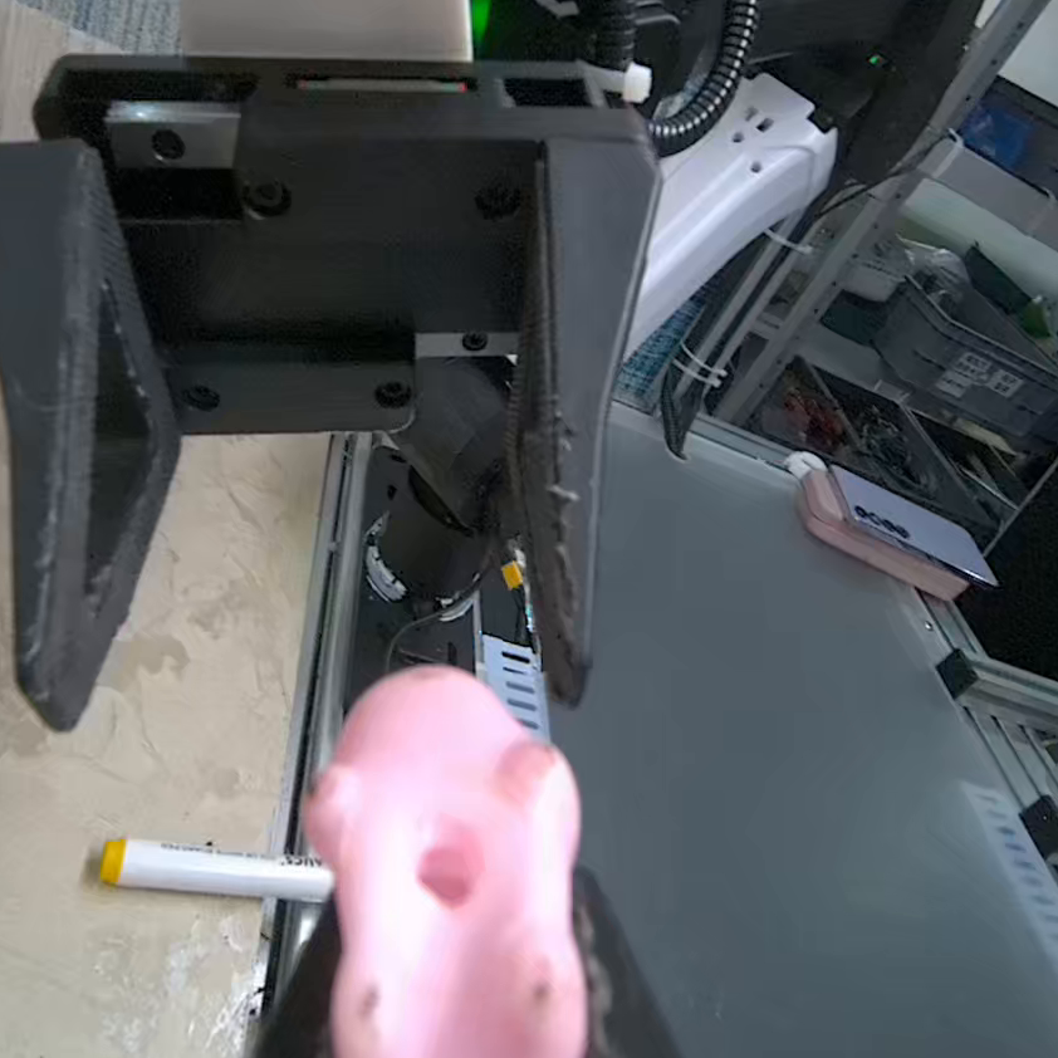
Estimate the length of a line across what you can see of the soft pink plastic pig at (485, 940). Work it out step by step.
True span ≈ 2.0 cm
Opposite edges: (344, 945), (573, 937)
Span in the image = √((573 - 344)² + (945 - 937)²) = 229 px
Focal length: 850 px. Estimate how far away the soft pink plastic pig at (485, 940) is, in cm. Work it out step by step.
Depth = focal length × true span / span in the image = 850 × 2.0 / 229 = 7.4 cm
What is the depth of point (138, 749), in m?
0.36
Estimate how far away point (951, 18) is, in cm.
36.8
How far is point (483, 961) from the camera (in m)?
0.07
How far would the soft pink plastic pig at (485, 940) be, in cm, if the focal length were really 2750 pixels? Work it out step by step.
Depth = focal length × true span / span in the image = 2750 × 2.0 / 229 = 24.0 cm
